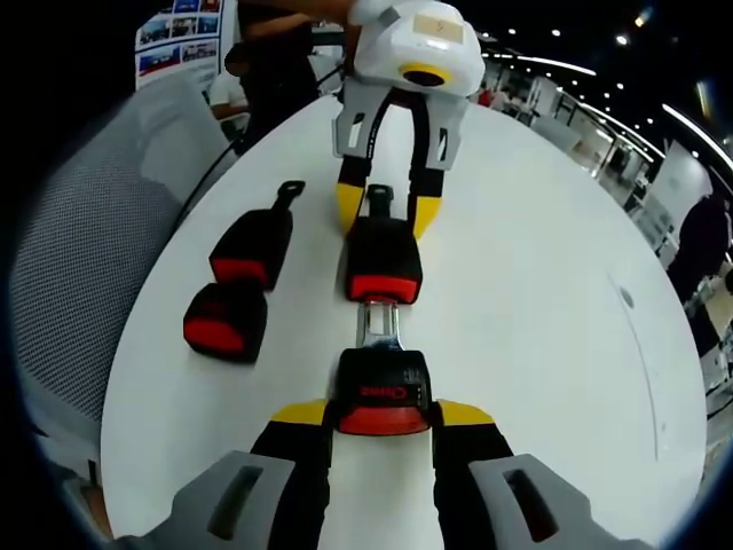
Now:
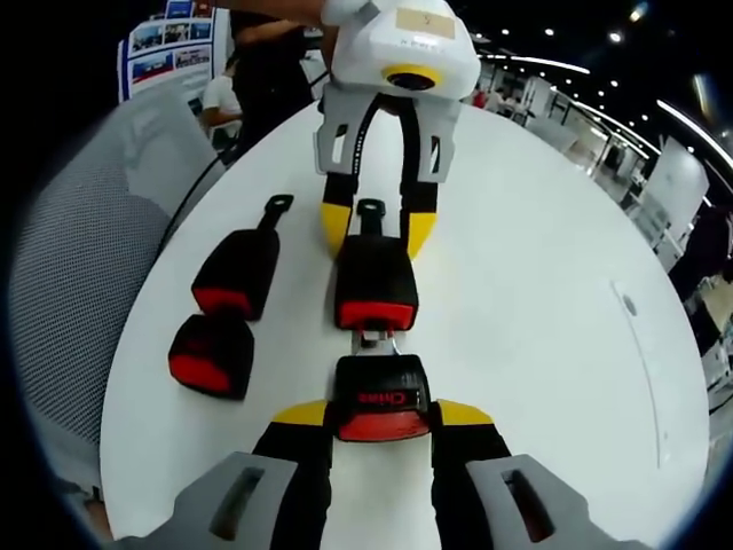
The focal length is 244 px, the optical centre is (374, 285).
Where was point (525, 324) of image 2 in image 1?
[525, 305]
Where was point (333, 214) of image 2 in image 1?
[347, 194]
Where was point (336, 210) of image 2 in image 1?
[350, 190]
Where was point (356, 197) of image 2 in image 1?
[368, 180]
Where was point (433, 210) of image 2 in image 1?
[439, 195]
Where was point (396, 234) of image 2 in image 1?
[403, 216]
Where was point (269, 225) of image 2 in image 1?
[283, 206]
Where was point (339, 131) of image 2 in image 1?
[356, 118]
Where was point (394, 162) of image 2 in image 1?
[403, 152]
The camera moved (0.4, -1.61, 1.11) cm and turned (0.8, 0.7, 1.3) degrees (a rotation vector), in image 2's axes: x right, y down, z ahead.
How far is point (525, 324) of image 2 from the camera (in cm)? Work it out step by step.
Same point in image 1: (525, 305)
Lens distortion: too large to triangulate
Estimated depth ≈ 18.0 cm
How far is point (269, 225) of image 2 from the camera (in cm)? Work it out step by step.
Same point in image 1: (283, 206)
Lens distortion: too large to triangulate
Estimated depth ≈ 21.3 cm
